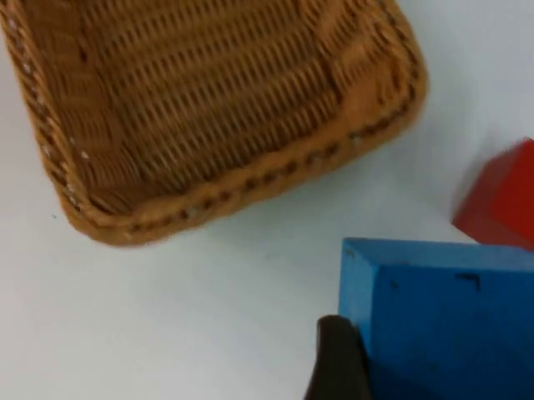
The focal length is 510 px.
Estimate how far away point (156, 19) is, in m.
0.309
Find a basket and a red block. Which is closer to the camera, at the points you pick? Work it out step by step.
Basket: at (180, 112), depth ≈ 30.1 cm
Red block: at (496, 214), depth ≈ 26.6 cm
Compare the depths: 26.6 < 30.1
Closer to the camera: red block
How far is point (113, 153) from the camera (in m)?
0.280
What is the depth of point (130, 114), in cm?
29.9
